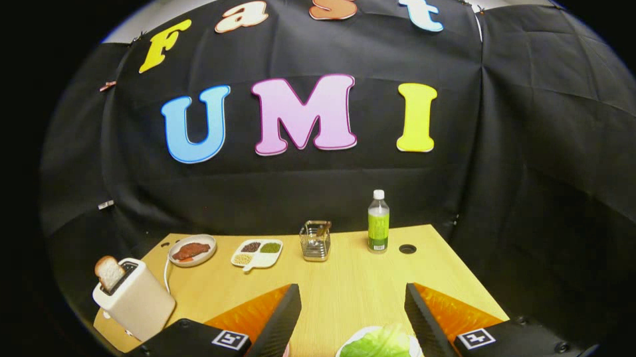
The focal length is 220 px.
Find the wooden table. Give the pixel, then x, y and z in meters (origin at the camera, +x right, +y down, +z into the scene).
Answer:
(351, 277), at (0.083, 0.305, 0.528)

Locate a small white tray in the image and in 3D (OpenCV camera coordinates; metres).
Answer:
(415, 355), at (0.151, 0.353, 0.225)

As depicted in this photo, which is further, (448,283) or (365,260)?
(365,260)

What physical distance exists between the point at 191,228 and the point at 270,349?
1009 mm

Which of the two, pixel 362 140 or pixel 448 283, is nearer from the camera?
pixel 448 283

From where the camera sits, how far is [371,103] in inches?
29.55

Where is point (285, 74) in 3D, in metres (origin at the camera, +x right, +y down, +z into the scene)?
(-0.138, -0.445, 0.725)

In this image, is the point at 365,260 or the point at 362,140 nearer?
the point at 365,260

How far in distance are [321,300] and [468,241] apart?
0.82m

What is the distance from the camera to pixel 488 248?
71.1cm

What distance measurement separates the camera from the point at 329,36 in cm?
68.7

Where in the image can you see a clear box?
[316, 241]

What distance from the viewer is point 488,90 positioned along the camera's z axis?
0.67 meters

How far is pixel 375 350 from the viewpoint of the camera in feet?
0.85

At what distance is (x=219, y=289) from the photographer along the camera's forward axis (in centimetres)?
50.1

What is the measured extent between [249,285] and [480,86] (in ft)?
4.14

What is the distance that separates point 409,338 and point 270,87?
0.93m

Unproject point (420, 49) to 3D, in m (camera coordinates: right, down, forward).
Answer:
(0.384, -0.643, 0.685)

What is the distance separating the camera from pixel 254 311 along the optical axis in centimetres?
9.6

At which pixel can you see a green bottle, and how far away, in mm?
[379,222], 591 mm

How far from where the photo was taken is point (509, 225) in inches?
24.14
